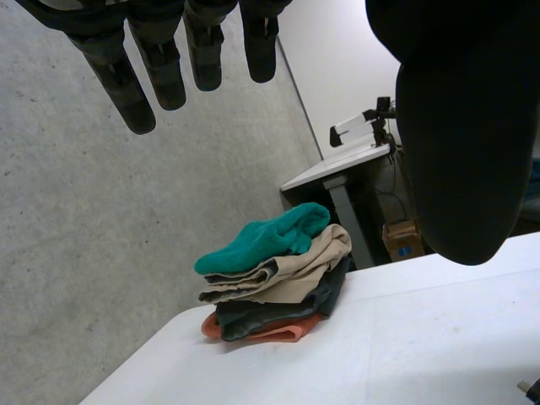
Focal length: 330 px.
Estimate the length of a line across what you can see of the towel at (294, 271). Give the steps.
Physical size ~ 25.3 cm
Endpoints: (223, 301), (350, 249)
Size in the image = sqrt((350 - 223)**2 + (301 - 249)**2) = 137 px
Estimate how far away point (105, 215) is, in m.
0.79
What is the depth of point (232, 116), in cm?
153.3
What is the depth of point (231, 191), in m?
1.33
